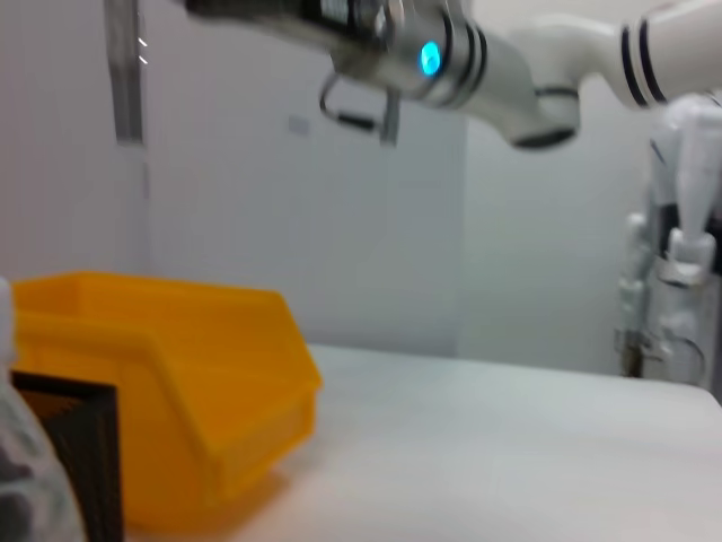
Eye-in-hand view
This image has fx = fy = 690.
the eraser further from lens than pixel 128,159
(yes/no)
Eraser not visible

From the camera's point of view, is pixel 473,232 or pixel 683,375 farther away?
Pixel 473,232

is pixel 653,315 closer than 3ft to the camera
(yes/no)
No

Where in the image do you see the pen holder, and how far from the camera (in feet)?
79,453, 0.9ft

